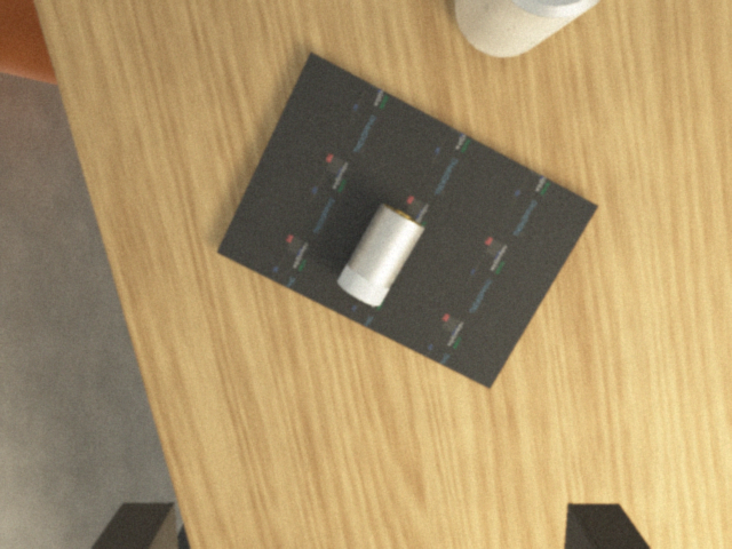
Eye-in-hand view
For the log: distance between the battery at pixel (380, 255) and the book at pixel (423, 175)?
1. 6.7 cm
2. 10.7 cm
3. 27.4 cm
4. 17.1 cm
1. 6.7 cm
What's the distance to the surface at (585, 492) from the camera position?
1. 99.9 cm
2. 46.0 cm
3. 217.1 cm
2. 46.0 cm
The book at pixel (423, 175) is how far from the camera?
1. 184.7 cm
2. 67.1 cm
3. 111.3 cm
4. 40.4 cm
4. 40.4 cm
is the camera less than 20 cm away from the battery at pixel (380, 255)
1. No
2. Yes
1. No
